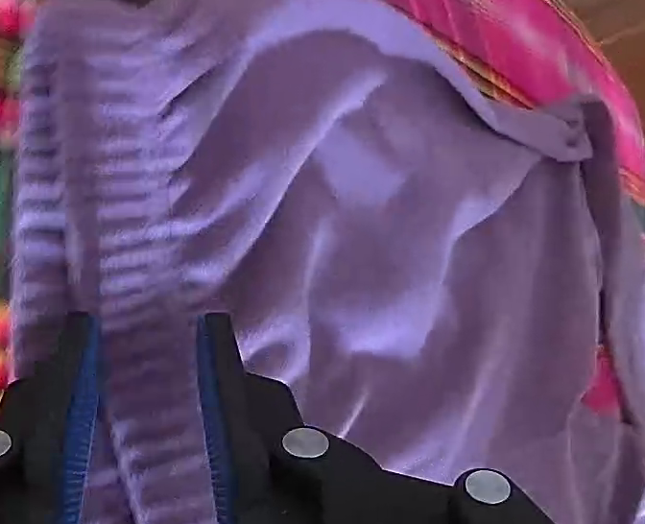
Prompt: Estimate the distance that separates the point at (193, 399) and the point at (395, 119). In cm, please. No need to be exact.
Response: 13 cm

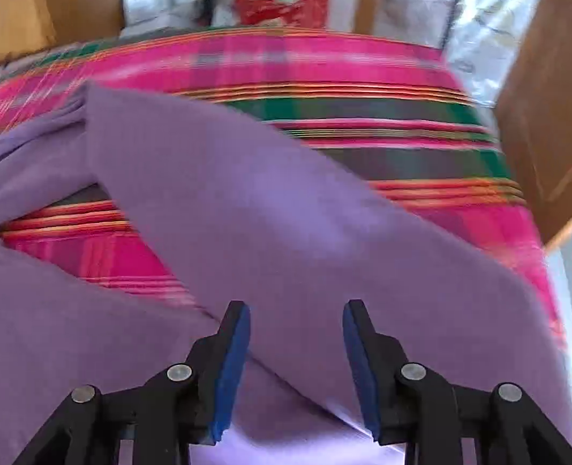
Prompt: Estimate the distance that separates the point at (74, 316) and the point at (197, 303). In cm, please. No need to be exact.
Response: 8 cm

